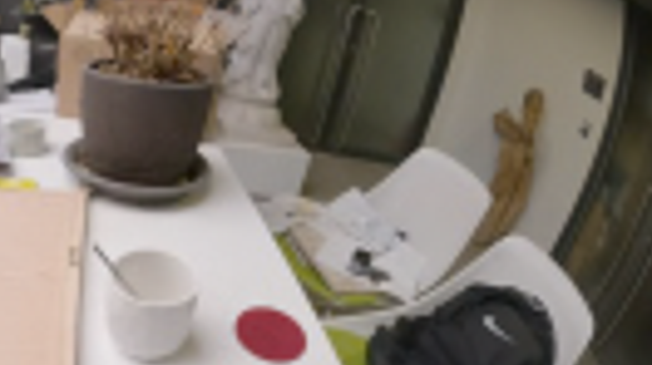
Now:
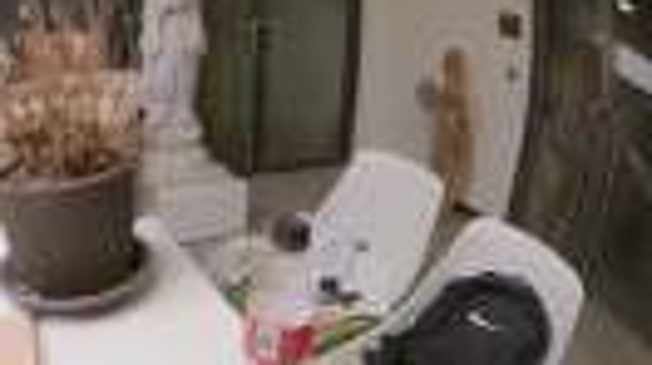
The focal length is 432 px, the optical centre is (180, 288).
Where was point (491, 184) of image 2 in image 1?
[540, 227]
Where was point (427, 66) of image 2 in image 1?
[508, 98]
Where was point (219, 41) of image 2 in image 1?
[316, 16]
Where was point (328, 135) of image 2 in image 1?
[399, 136]
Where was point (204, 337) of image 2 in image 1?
[239, 249]
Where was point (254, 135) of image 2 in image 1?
[328, 114]
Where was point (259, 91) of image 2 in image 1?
[343, 73]
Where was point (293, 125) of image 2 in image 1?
[368, 115]
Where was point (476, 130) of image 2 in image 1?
[539, 172]
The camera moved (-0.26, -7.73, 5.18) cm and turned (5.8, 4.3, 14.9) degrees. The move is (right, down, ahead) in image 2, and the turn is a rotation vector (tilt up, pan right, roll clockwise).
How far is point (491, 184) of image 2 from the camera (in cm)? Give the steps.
Same point in image 1: (540, 227)
Lens distortion: too large to triangulate
Depth ~ 260.8 cm
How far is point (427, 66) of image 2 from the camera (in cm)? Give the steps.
Same point in image 1: (508, 98)
Lens distortion: too large to triangulate
Depth ~ 276.4 cm
